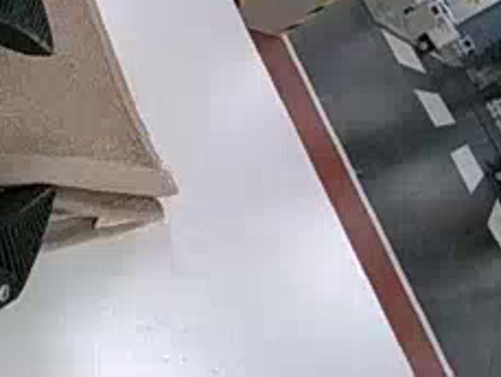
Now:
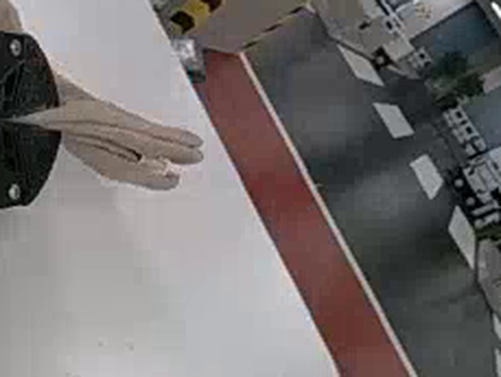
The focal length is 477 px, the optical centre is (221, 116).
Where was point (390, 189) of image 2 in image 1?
[430, 179]
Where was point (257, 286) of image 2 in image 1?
[339, 293]
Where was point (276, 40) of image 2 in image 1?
[318, 23]
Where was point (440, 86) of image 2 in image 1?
[484, 75]
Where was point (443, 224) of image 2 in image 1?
[482, 218]
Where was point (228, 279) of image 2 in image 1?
[312, 285]
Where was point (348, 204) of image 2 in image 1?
[387, 192]
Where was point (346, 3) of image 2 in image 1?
out of view
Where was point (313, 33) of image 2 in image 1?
[356, 17]
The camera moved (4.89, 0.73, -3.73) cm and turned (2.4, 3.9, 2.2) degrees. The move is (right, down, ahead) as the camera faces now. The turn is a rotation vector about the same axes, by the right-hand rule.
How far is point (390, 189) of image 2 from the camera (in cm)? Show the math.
In image 1: (430, 179)
Lens distortion: small
Without the rotation = (430, 179) rotated by (-2.4, -3.9, -2.2) degrees = (396, 190)
Parallax in x = 396 - 390 = 6 px, too small to triangulate
Depth by eye ≈ 470.5 cm
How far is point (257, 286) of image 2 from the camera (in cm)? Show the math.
In image 1: (339, 293)
Lens distortion: small
Without the rotation = (339, 293) rotated by (-2.4, -3.9, -2.2) degrees = (314, 309)
Parallax in x = 314 - 257 = 57 px
Pixels from centre = 314 - 221 = 93 px
Depth = (focal length × move right - pixels from centre × move ahead) / parallax = (477 × 4.89 - 93 × (-3.73)) / 57 = (2332.53 - (-346.89)) / 57 = 2679.42 / 57 = 47.0 cm
